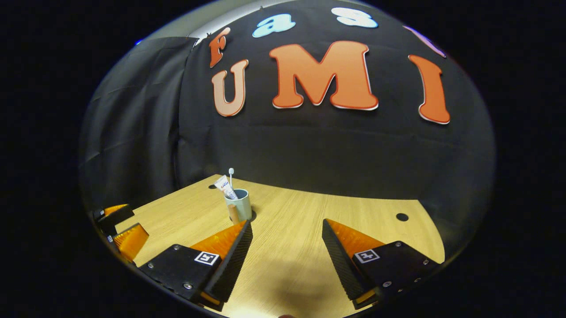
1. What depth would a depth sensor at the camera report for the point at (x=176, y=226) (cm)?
About 27 cm
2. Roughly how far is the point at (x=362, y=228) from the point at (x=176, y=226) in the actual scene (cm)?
About 49 cm
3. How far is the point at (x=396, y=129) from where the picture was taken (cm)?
About 26 cm
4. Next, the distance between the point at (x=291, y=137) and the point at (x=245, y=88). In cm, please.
About 25 cm
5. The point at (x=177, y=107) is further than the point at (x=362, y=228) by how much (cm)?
About 38 cm
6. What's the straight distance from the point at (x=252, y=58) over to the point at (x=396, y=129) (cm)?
About 50 cm
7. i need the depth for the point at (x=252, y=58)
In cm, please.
About 34 cm
